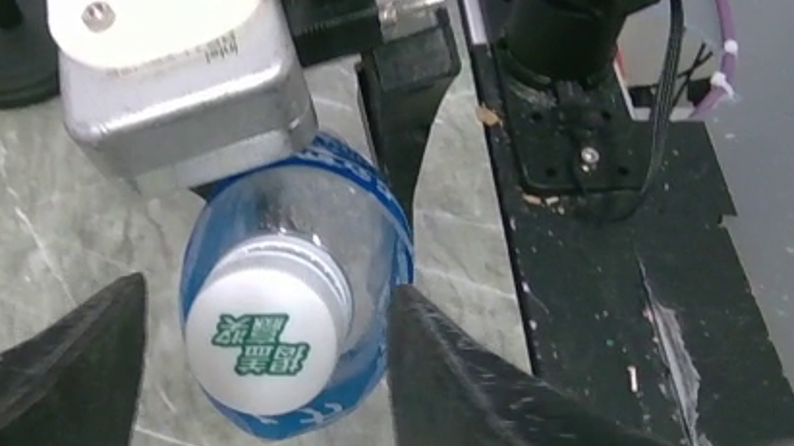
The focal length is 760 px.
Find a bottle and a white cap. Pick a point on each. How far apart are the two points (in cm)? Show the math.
Bottle: pixel (296, 259), depth ≈ 14.6 cm
White cap: pixel (267, 327), depth ≈ 13.9 cm
Offset in the image plane ≈ 1.3 cm
Depth offset = 14.6 - 13.9 = 0.7 cm
Distance = sqrt(offset in the image plane^2 + depth offset^2) = sqrt(1.3^2 + 0.7^2) = 1.5 cm
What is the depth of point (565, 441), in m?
0.075
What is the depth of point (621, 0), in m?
0.361
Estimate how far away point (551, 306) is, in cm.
37.6
